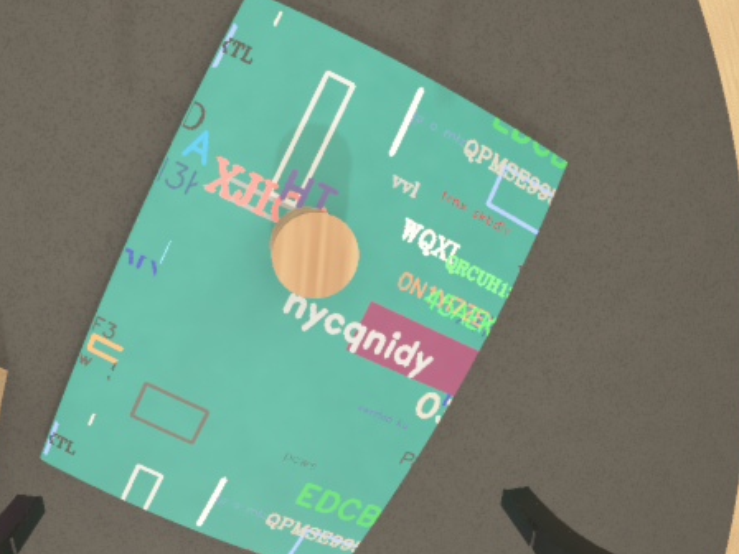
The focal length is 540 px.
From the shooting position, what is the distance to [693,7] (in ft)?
0.769

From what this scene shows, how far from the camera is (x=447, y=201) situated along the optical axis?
0.696ft

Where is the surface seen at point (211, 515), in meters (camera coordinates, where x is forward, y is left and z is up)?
(0.217, 0.065, -0.107)

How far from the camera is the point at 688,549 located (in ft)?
1.009

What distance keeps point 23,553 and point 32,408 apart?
91mm

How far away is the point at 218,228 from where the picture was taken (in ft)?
0.641

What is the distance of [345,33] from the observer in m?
0.201

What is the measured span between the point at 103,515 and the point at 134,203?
150 millimetres

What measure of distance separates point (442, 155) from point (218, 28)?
102mm

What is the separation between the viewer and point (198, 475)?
0.697 ft

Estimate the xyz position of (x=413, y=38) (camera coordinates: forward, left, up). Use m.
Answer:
(0.207, -0.021, 0.097)

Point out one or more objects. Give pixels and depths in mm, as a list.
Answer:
- cylinder [314,253]: 173 mm
- book [264,365]: 209 mm

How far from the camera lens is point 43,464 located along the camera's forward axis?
20.7 cm

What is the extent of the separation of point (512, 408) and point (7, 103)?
263 mm

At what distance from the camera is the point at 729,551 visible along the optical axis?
1598mm
